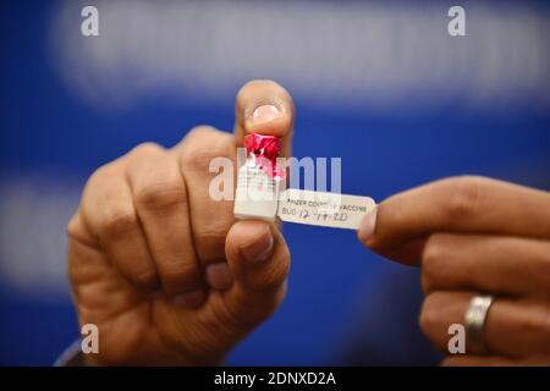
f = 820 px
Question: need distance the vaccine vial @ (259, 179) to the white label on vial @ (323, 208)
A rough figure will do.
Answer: About 30 mm.

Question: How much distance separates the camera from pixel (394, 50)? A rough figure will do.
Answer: About 403 mm.

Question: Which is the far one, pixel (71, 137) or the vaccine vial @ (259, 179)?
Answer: Pixel (71, 137).

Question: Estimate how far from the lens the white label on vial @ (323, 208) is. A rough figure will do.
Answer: About 346 mm.

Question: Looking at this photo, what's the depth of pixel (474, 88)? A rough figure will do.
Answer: About 402 mm.

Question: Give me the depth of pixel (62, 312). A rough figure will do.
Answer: About 416 mm.

